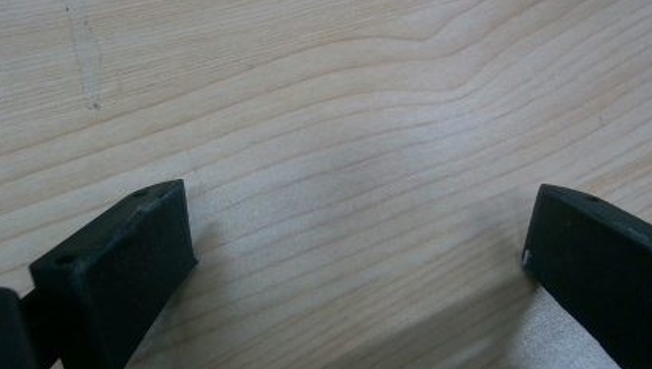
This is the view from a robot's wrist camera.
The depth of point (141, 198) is 7.5 cm.
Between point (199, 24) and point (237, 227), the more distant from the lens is point (199, 24).
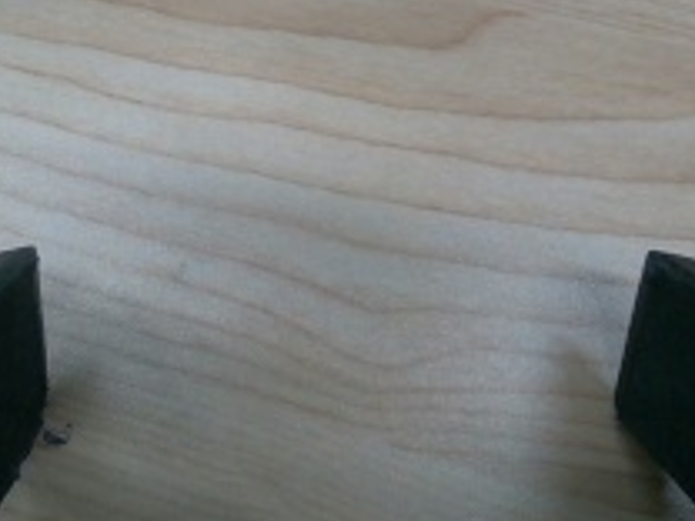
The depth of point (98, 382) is 9.8 cm.
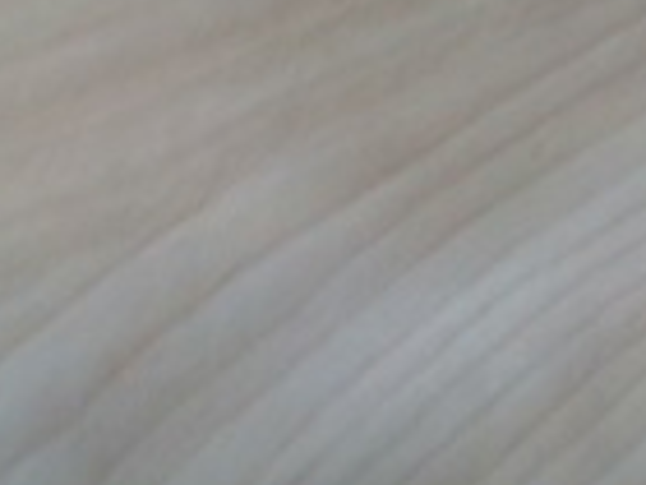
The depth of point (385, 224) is 16.9 cm.
